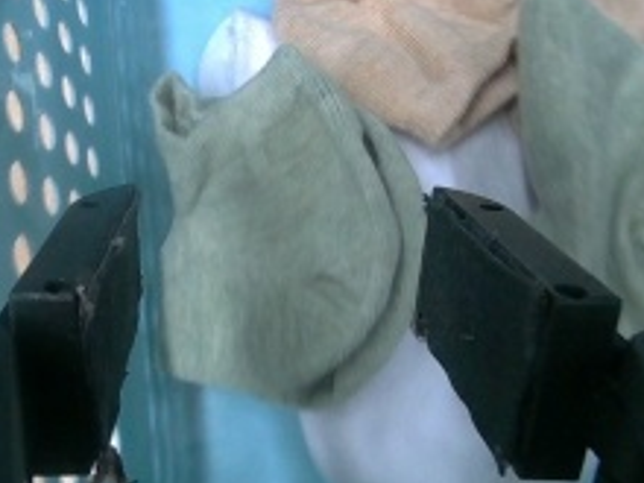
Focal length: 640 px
[request] What depth would a depth sensor at the camera report for the spot at pixel (x=302, y=10)? Give it in cm.
[reply] 17.9
[request] The green sock @ (x=279, y=253) closer than 25 centimeters to the lens? Write 1 for yes and 0 for no. If something is missing from the image, reply 'missing'.
[reply] 1
[request] Find the distance between the spot at pixel (x=361, y=136) and the camera. Give it in cm.
[reply] 13.9
